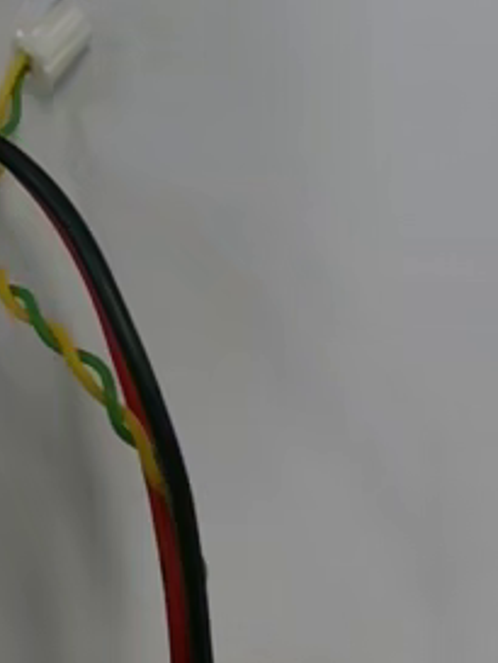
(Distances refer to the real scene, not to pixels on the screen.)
the point at (278,457)–the point at (261,18) distance:
53 mm
the point at (387,348)–the point at (59,389) distance:
42 mm
the point at (329,178)–the point at (309,448) distance:
34 mm
the point at (329,178) depth:
120 mm
measured depth of the point at (95,59):
114 mm
estimated depth of the point at (278,457):
127 mm
